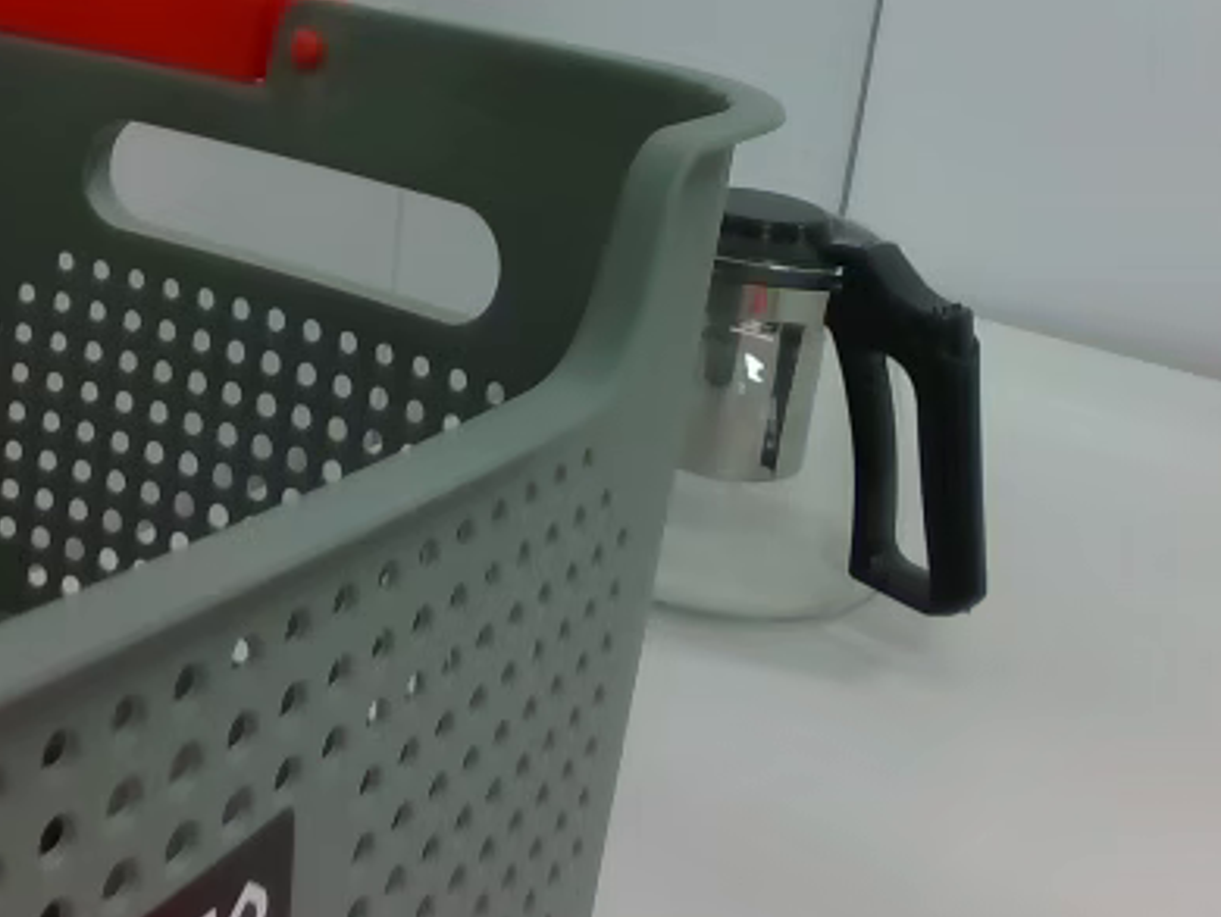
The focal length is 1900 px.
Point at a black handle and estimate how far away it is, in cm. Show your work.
Location: (887, 314)
Endpoints: (895, 244), (927, 612)
Size in the image = sqrt((927 - 895)^2 + (612 - 244)^2) = 369 px
Physical size: about 11.0 cm
Distance = focal length * physical size / size in the image = 1900 * 11.0 / 369 = 56.6 cm
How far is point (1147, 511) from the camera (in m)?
0.73
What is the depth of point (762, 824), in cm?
48.2
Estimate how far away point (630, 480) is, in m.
0.33
